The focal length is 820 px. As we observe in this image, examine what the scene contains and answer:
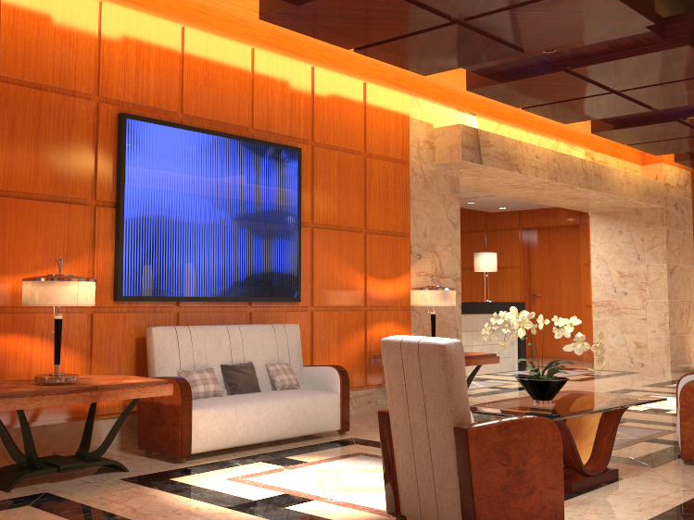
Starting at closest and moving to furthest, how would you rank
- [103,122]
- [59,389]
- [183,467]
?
[59,389] < [183,467] < [103,122]

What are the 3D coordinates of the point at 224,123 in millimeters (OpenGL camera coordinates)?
(-1070, 1196, -7098)

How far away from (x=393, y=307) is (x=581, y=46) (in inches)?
128

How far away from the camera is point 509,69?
795 centimetres

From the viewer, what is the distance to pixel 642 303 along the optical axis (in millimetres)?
14174

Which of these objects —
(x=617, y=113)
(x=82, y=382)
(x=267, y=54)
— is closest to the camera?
(x=82, y=382)

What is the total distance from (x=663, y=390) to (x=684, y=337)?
12.5 feet

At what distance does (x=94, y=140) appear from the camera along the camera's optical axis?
6099mm

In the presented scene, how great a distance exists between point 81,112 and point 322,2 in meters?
1.97

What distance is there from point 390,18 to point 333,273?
2.78 meters

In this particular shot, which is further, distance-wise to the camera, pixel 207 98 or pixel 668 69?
pixel 668 69

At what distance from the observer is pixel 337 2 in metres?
5.84

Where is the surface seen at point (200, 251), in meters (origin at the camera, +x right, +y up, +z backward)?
(-1.21, 0.07, -6.76)

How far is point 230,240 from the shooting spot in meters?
7.01

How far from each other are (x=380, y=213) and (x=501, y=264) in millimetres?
9236

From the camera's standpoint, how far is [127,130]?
624cm

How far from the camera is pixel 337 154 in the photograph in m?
8.19

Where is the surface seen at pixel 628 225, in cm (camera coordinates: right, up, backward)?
(483, 61, -1437)

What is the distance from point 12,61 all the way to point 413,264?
16.2 feet

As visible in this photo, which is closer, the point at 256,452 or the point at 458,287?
the point at 256,452

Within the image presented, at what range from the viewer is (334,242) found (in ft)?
26.6

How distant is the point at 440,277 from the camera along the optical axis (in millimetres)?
9563

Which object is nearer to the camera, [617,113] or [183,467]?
[183,467]
